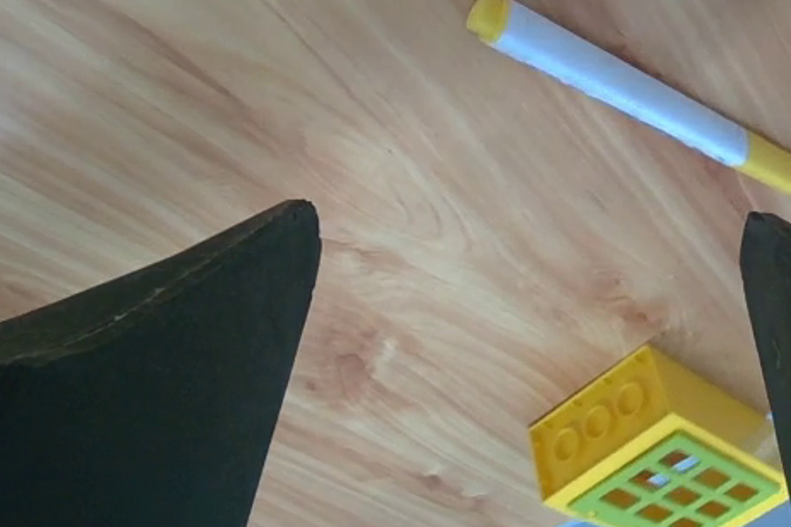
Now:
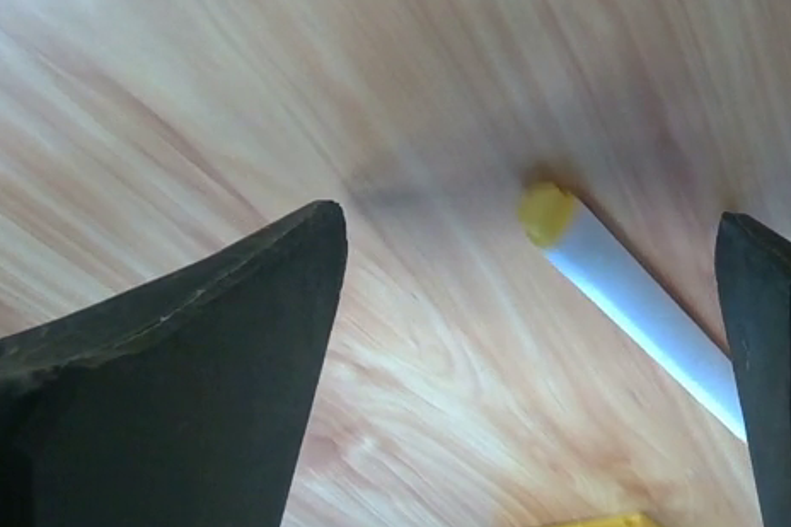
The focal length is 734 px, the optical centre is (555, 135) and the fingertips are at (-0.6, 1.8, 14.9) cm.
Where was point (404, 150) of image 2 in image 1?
out of view
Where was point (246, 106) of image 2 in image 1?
out of view
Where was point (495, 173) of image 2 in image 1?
out of view
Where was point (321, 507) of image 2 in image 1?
[366, 450]
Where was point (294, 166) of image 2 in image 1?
[258, 37]
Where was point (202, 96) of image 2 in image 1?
out of view
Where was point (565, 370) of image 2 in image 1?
[532, 189]
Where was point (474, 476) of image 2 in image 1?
[492, 353]
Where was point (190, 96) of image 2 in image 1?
out of view
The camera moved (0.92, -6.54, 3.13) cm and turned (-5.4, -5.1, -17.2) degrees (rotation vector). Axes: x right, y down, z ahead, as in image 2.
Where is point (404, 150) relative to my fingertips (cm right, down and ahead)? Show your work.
Same point in image 1: out of view, so can't triangulate
Estimated depth ≈ 14.5 cm
Right of the camera = (x - centre x) * depth / focal length = (404 - 555) * 14.5 / 734 = -3.0 cm
Down from the camera = (y - centre y) * depth / focal length = (150 - 135) * 14.5 / 734 = 0.3 cm
Offset = (right, down, depth) - fingertips = (-3.0, 0.3, 14.5) - (-0.6, 1.8, 14.9) = (-2.4, -1.5, -0.4) cm
Between the fingers? maybe
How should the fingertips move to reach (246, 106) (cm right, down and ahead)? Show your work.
Same point in image 1: out of view, so can't triangulate
Estimated depth ≈ 14.1 cm
Right of the camera = (x - centre x) * depth / focal length = (246 - 555) * 14.1 / 734 = -5.9 cm
Down from the camera = (y - centre y) * depth / focal length = (106 - 135) * 14.1 / 734 = -0.6 cm
Offset = (right, down, depth) - fingertips = (-5.9, -0.6, 14.1) - (-0.6, 1.8, 14.9) = (-5.3, -2.4, -0.8) cm
Between the fingers? no
